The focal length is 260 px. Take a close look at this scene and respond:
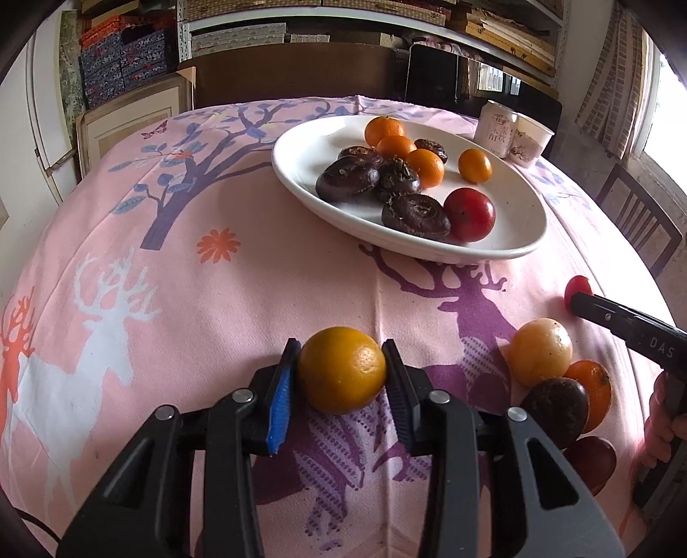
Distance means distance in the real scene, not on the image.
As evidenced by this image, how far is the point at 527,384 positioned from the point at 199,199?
27.8 cm

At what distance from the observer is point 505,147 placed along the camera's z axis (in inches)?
12.87

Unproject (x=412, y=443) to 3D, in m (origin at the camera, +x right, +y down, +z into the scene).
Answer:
(0.020, 0.046, 0.063)

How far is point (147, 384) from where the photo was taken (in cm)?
10.4

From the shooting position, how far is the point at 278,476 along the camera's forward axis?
0.088 metres

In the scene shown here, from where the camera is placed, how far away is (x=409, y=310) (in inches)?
5.80

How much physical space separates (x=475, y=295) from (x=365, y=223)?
88 millimetres

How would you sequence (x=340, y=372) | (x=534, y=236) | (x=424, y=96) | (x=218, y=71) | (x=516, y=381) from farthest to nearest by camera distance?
(x=424, y=96) > (x=218, y=71) > (x=534, y=236) > (x=516, y=381) > (x=340, y=372)

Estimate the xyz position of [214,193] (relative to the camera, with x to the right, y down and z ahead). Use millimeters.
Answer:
(-113, -80, 208)

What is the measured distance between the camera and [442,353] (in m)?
0.132

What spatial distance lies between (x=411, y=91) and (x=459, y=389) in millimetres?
1128

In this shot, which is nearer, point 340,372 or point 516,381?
point 340,372

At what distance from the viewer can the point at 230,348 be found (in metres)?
0.125

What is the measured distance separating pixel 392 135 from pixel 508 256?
0.544ft

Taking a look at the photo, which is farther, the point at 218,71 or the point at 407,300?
the point at 218,71

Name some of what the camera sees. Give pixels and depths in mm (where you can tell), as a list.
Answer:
- white oval plate (515,223): 200 mm
- wooden chair (640,219)
- yellow fruit (540,353): 105 mm
- orange (342,370): 90 mm
- dark red fruit (593,464)

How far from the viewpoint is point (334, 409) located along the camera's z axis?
0.093 metres

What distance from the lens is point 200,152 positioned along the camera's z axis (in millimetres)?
268
